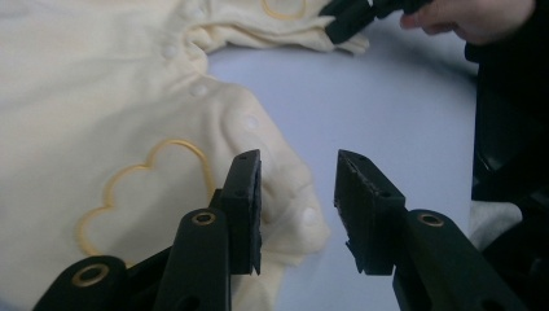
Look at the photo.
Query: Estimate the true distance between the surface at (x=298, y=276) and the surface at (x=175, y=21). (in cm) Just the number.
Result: 19.3
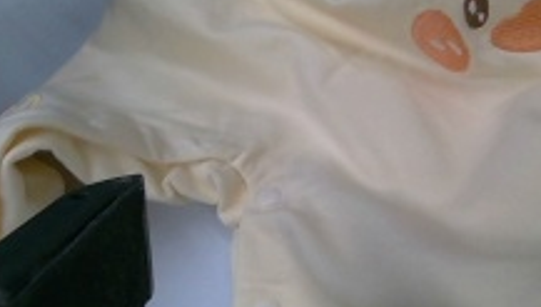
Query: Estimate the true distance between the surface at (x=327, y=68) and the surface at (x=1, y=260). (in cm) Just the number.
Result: 18.2
